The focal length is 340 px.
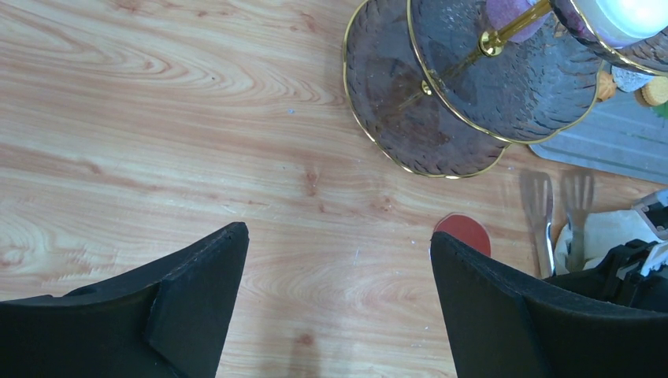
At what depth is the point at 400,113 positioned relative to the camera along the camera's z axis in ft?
1.31

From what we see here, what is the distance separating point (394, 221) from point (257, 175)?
163mm

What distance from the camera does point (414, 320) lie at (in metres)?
0.40

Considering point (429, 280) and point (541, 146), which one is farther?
point (541, 146)

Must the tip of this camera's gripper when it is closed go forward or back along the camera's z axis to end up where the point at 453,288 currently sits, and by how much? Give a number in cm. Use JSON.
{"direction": "back", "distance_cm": 3.1}

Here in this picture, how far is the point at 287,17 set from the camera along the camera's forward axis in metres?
0.38

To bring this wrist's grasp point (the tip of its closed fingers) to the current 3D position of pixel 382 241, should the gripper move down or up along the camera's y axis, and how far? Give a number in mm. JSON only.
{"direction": "down", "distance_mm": 38}

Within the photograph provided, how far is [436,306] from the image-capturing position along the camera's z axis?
40.6 centimetres

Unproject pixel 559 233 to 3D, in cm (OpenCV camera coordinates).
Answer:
(29.8, 5.6, 45.7)

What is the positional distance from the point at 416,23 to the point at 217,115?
0.703 ft

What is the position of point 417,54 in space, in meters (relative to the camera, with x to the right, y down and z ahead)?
(0.058, -0.103, 0.253)

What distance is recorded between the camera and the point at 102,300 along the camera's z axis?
0.06m

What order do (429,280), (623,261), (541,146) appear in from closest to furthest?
(623,261)
(429,280)
(541,146)

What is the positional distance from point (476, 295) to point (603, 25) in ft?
0.52

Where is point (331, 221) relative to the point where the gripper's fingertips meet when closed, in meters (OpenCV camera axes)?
(-0.009, 0.014, 0.229)

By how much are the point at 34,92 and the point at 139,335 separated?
1.193 feet

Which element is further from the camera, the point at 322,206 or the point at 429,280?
the point at 429,280

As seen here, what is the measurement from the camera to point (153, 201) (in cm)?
33.4

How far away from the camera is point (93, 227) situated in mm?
320

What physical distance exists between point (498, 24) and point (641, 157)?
1.265ft

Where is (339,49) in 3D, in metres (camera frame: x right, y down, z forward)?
(-0.001, -0.165, 0.391)

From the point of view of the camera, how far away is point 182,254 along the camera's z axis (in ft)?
0.34

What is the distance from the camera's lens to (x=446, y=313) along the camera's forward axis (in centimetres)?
12.5

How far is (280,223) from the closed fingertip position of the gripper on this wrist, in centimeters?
22.5

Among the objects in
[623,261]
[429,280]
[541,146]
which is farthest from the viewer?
[541,146]

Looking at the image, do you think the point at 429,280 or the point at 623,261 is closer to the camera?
the point at 623,261

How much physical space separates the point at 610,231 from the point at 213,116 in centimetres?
49.7
